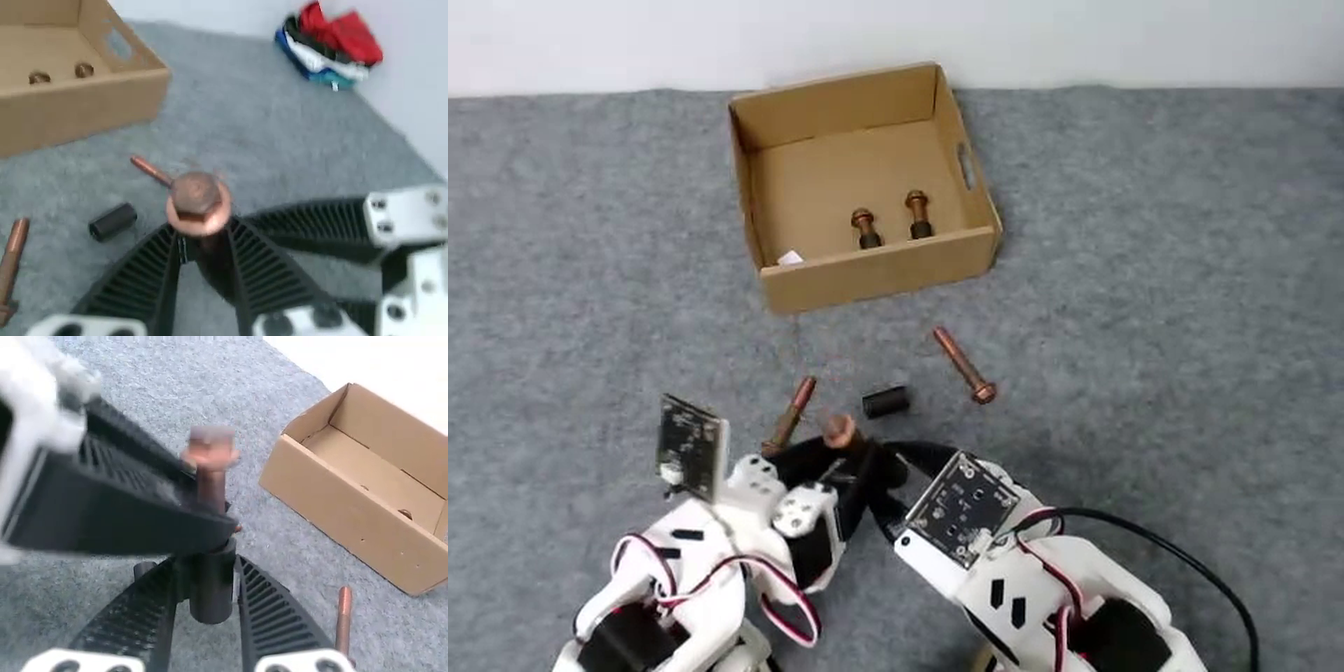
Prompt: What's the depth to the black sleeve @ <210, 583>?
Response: around 0.122 m

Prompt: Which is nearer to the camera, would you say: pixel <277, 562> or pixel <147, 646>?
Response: pixel <147, 646>

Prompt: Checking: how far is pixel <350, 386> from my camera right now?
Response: around 0.408 m

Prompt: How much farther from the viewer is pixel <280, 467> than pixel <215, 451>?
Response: around 0.216 m

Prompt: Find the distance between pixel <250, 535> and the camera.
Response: around 0.296 m

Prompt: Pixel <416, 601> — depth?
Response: around 0.300 m

